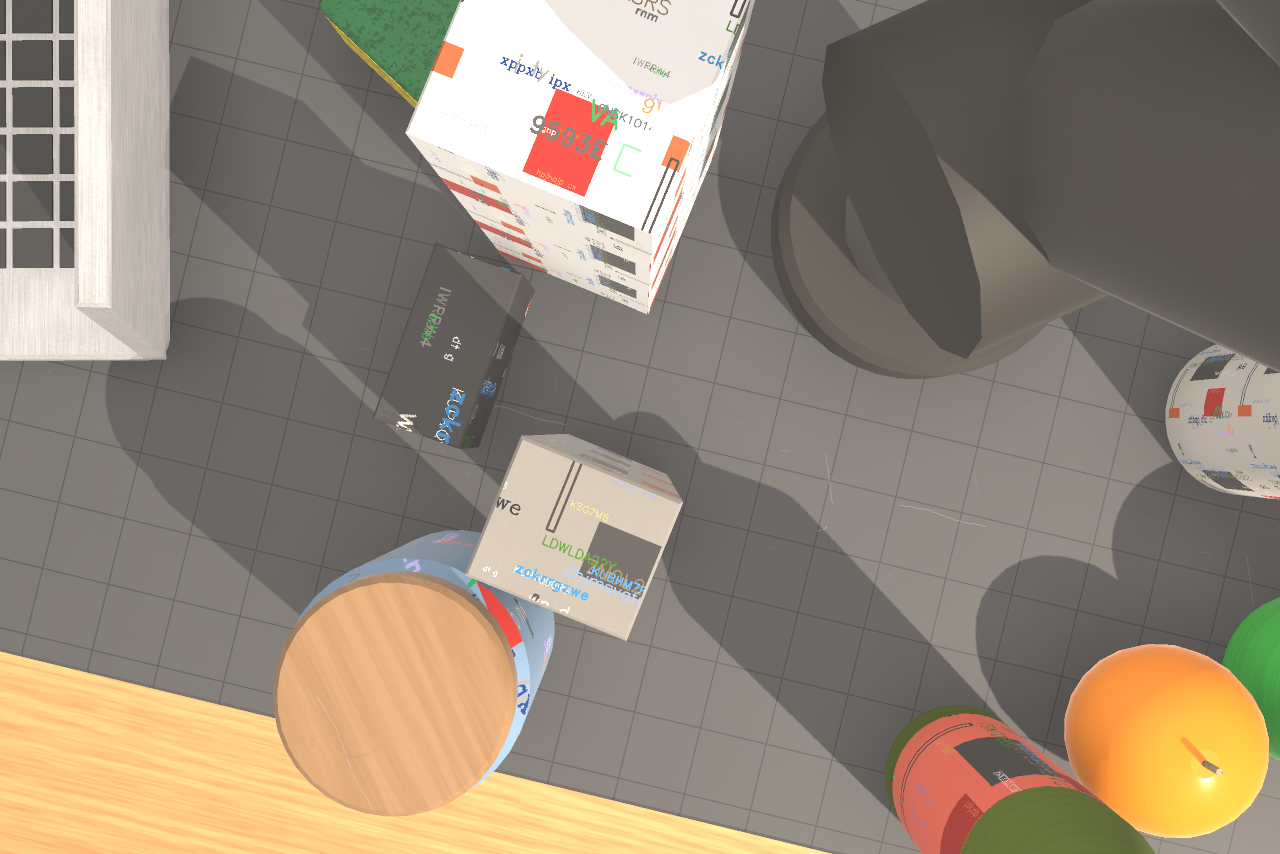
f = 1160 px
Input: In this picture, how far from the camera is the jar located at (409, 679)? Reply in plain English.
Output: Approximately 13.7 inches.
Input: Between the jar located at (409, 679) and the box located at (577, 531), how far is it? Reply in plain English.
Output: Close to 3.7 inches.
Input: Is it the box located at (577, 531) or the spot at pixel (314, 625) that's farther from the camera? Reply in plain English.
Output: I'd go with the spot at pixel (314, 625).
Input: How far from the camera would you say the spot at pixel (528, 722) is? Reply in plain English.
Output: Somewhere near 18.9 inches.
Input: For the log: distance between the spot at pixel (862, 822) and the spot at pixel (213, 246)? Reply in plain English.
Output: It's about 14.2 inches.
